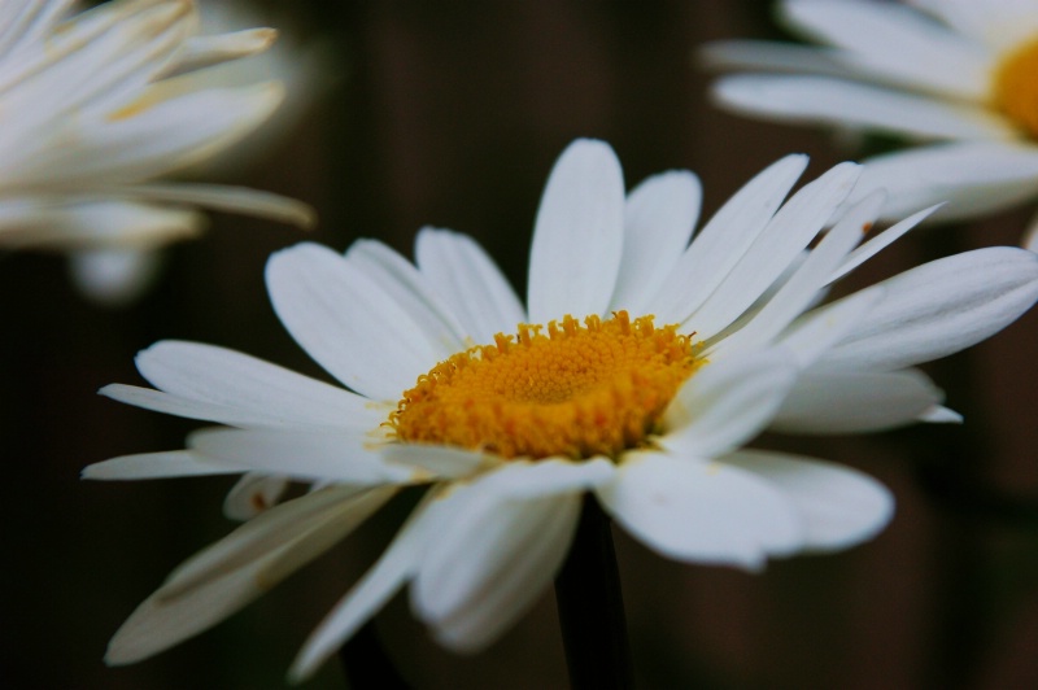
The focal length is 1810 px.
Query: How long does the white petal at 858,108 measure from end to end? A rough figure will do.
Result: Approximately 1 inch.
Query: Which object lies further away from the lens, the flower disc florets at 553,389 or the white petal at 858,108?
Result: The farther one is the white petal.
